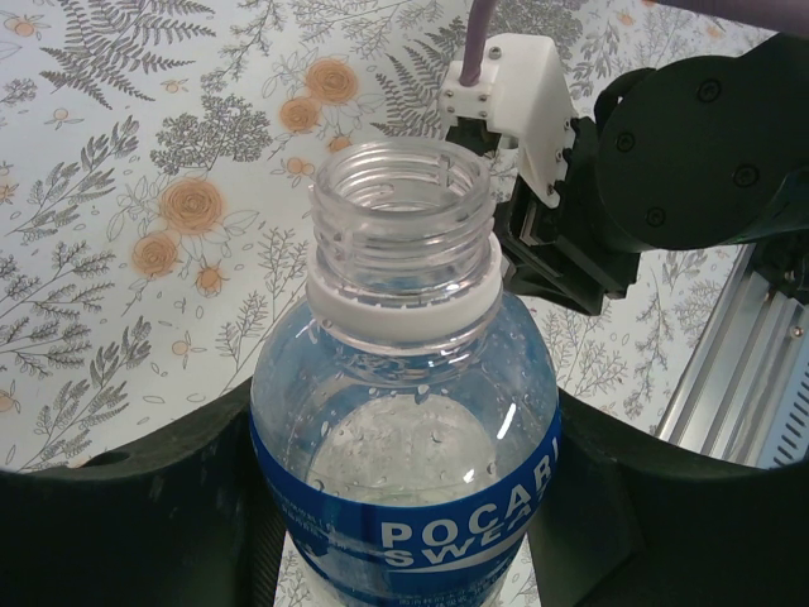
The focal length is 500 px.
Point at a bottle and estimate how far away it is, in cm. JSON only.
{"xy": [405, 417], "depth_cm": 9.0}
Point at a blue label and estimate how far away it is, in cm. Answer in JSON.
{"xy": [417, 538], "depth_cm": 8.6}
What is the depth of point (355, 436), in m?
0.090
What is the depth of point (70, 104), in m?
0.333
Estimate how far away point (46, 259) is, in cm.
30.9
